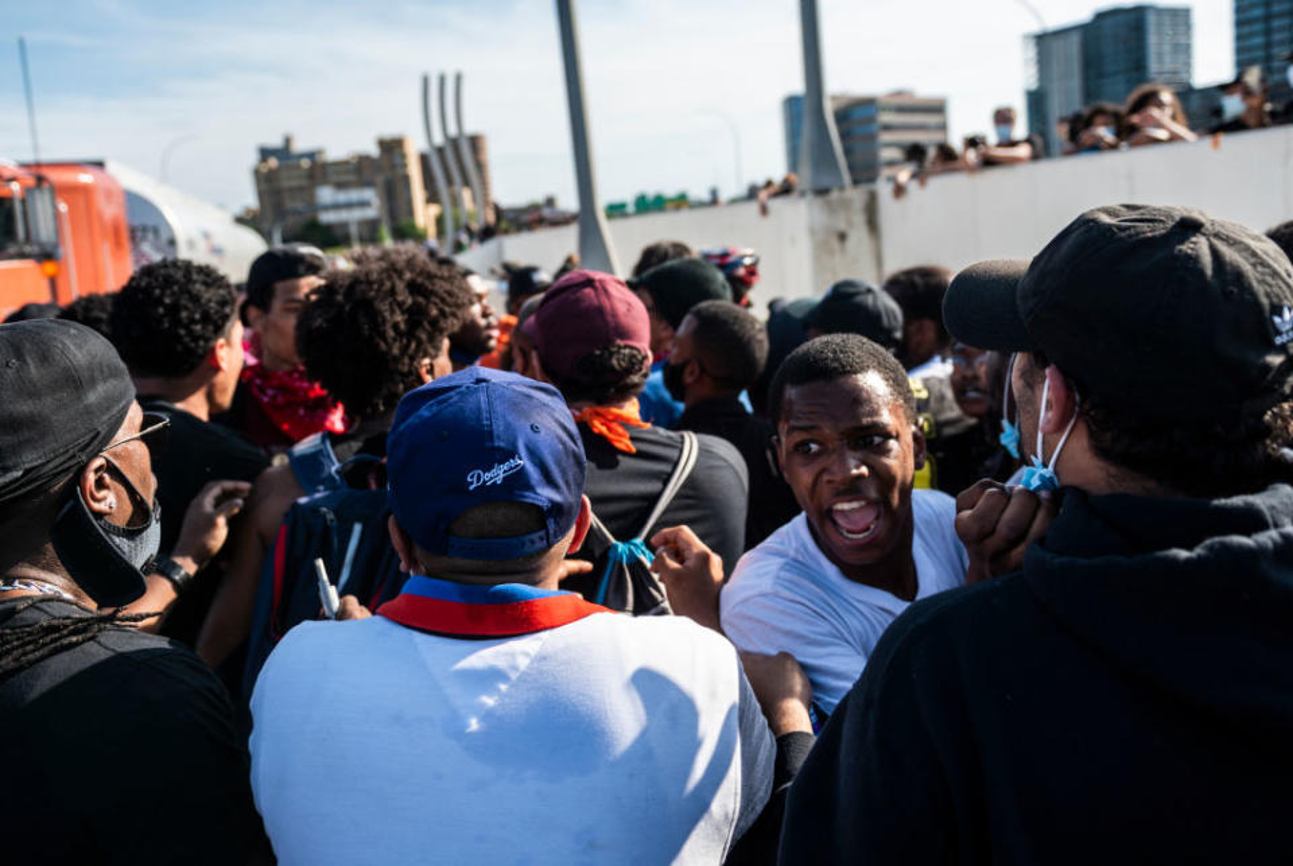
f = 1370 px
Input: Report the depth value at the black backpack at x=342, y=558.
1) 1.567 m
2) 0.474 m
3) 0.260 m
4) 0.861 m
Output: 1
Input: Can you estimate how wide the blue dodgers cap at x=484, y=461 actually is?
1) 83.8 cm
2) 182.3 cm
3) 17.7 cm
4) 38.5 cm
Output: 3
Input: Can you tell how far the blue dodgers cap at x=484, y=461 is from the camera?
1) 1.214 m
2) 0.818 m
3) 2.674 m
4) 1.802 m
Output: 1
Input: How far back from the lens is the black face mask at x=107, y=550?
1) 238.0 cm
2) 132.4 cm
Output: 2
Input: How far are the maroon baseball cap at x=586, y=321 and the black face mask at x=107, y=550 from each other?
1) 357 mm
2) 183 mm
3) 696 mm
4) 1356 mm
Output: 3
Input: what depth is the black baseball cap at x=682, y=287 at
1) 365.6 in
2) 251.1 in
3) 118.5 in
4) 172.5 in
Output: 3
